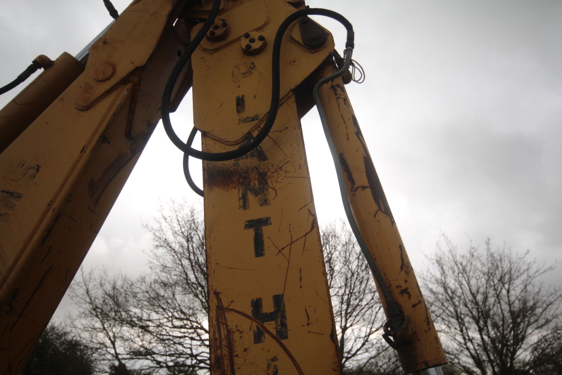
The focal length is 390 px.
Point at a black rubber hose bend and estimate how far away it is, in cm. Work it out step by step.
Pixel: (187, 164)
Edge pixels: (193, 126), (193, 190)
Span in pixels = 190 - 126 = 64 px
True span ~ 23.8 cm
Depth = focal length * true span / span in pixels = 390 * 23.8 / 64 = 145.0 cm
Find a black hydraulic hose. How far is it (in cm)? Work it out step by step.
Pixel: (344, 189)
Edge pixels: (323, 78), (389, 315)
Span in pixels = sqrt((389 - 323)**2 + (315 - 78)**2) = 246 px
True span ~ 66.2 cm
Depth = focal length * true span / span in pixels = 390 * 66.2 / 246 = 105.0 cm
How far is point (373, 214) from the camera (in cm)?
105.1
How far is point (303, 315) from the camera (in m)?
0.88
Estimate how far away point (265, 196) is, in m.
1.02
